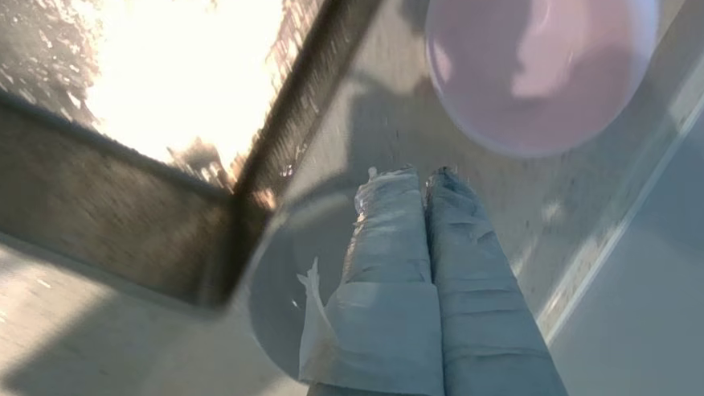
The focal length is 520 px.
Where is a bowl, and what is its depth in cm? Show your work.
Position in the image: (541, 33)
Edges: (426, 41), (656, 41)
Apparent size = 656 - 426 = 230 px
True size ~ 12.4 cm
Depth = focal length * true size / apparent size = 520 * 12.4 / 230 = 28.0 cm
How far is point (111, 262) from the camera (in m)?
0.317
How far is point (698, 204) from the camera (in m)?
0.280
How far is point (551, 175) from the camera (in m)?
0.321
